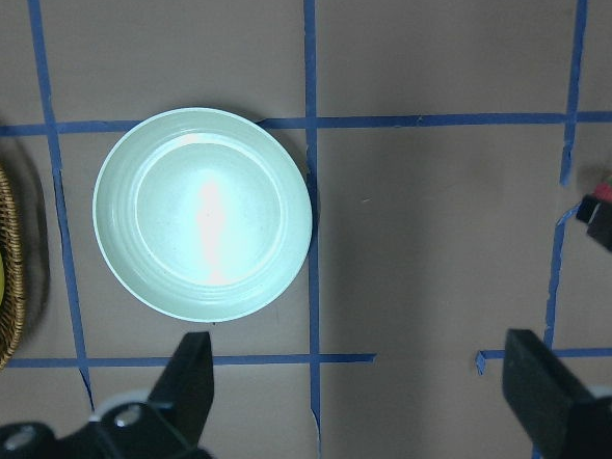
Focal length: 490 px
direct distance the point at (493, 3)–the plate @ (204, 212): 32 centimeters.
the plate @ (204, 212) camera distance: 46 centimeters.
measured distance the point at (74, 333) to the point at (118, 402): 9 centimeters.
camera range to the point at (566, 46): 42 centimeters.
camera range to the point at (83, 322): 50 centimeters.
